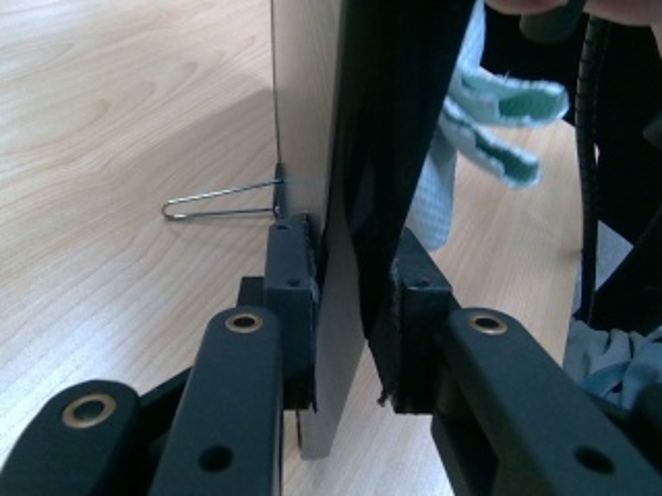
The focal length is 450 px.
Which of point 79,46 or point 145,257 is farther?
point 79,46

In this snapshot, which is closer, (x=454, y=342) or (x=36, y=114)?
(x=454, y=342)

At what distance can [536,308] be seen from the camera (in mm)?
339

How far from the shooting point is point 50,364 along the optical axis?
186 millimetres

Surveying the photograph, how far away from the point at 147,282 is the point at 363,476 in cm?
14.4

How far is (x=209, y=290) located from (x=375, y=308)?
168 mm

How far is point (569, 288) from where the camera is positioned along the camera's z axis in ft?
1.211

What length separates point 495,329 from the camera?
0.254 feet

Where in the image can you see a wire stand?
(222,203)

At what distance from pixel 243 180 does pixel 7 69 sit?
17.1 cm

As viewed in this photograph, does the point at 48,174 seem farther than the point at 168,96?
No

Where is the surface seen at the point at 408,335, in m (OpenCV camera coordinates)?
(0.013, 0.016, 0.081)

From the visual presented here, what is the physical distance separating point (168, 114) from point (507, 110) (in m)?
0.250

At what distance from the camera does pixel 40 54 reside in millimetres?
295

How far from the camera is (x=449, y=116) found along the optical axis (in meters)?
0.128

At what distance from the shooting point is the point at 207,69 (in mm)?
357

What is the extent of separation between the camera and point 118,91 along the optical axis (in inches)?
11.89

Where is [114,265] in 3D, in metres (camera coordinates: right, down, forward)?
(-0.113, 0.009, 0.226)
